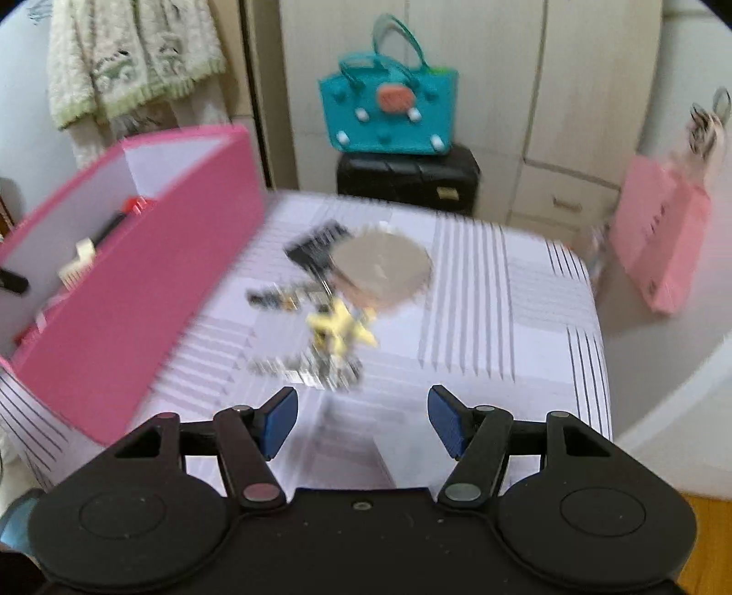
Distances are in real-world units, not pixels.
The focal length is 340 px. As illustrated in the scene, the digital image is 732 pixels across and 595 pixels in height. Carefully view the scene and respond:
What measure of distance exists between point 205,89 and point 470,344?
3.899ft

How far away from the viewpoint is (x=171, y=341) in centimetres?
24.3

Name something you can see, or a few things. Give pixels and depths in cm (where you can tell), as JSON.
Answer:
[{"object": "black case", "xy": [406, 181], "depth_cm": 75.8}, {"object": "round mirror", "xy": [384, 270]}, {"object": "pink box", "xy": [137, 274], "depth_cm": 19.3}, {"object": "black comb", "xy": [316, 244], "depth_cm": 31.8}, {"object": "pink bag", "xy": [663, 238]}, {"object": "striped table", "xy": [503, 284], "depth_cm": 29.1}]

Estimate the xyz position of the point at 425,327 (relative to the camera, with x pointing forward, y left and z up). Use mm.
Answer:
(260, -50, -8)

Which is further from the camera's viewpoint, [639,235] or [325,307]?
[639,235]

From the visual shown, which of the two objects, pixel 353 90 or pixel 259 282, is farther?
pixel 353 90

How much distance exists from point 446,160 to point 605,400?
69.9 cm

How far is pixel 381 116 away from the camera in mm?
694

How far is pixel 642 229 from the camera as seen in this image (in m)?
0.552

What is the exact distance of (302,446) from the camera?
19.9cm

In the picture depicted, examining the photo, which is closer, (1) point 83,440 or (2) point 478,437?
(2) point 478,437

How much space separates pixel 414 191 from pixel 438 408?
0.740 m

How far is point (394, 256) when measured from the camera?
274mm

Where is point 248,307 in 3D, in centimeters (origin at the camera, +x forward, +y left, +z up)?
(27.5, 9.3, 0.8)

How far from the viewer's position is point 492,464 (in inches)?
2.53

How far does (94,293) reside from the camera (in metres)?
0.159

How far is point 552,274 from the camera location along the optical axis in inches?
11.98

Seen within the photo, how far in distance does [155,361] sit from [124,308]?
0.185ft
